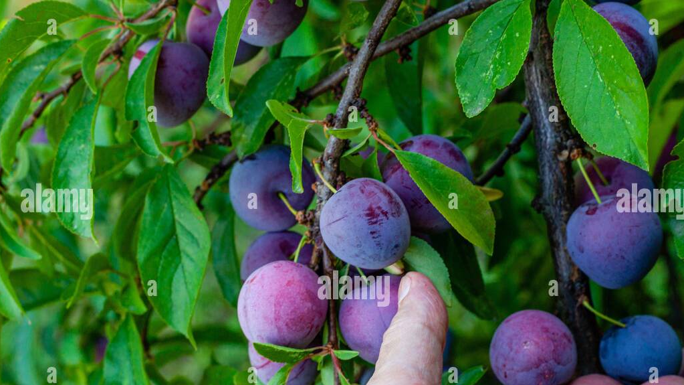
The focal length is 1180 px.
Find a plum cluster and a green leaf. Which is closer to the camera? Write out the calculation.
Plum cluster: at (344, 232), depth ~ 37.5 cm
Green leaf: at (173, 249), depth ~ 43.8 cm
Comparison: 37.5 < 43.8
Closer: plum cluster
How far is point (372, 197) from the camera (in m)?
0.375
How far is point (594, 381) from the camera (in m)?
0.470
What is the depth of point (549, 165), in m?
0.445
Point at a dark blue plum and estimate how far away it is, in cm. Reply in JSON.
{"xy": [411, 189], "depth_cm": 40.4}
